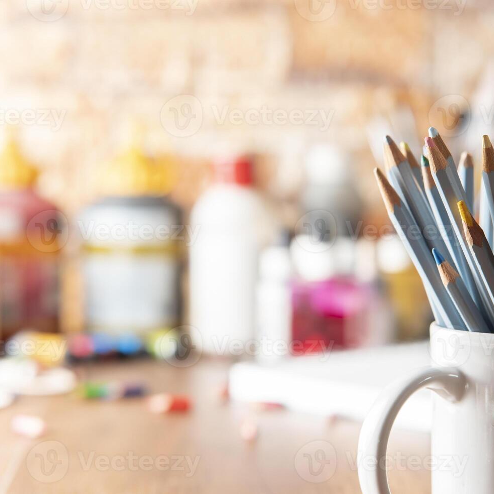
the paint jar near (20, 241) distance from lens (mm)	1031
